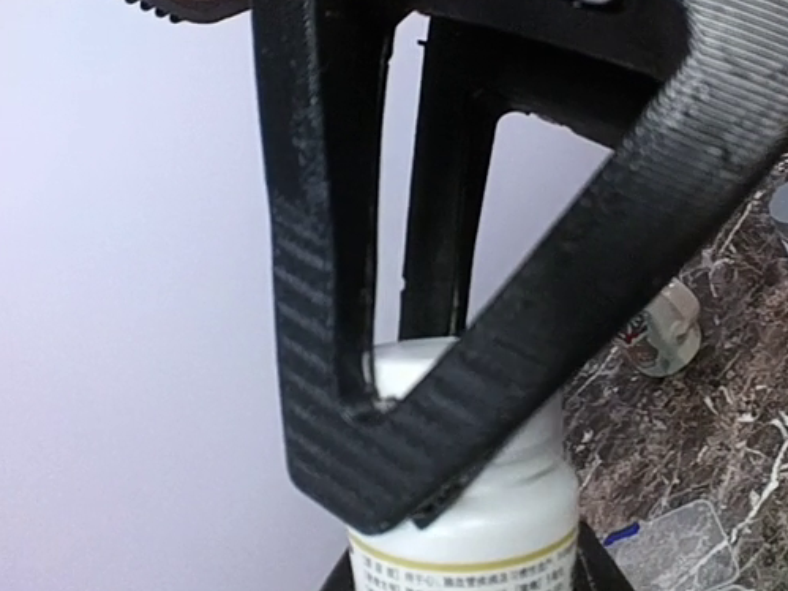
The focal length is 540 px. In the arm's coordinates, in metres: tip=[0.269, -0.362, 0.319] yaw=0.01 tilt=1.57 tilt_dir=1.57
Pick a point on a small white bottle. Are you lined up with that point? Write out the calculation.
Small white bottle: at (487, 569)
Spot straight below the gripper: below the picture
Error right in the picture ≈ 0.017 m
Error up in the picture ≈ -0.022 m (measured in the arm's xy plane; from this camera angle, the point appears above the landing spot)
Picture right, in the arm's axes = (cos(yaw), sin(yaw)) = (cos(0.01), sin(0.01)) = (1.000, 0.010)
Picture up, in the arm's axes = (-sin(yaw), cos(yaw)) = (-0.010, 1.000)
Move = error right · picture right + error up · picture up = 0.017 · (1.000, 0.010) + (-0.022) · (-0.010, 1.000) = (0.017, -0.022) m
Target = tip + move = (0.269, -0.362) + (0.017, -0.022) = (0.286, -0.384) m
Length of the move = √(0.017² + (-0.022)²) = 0.028 m
Lined up (within 0.02 m)? 0.028 ≥ 0.02, so no
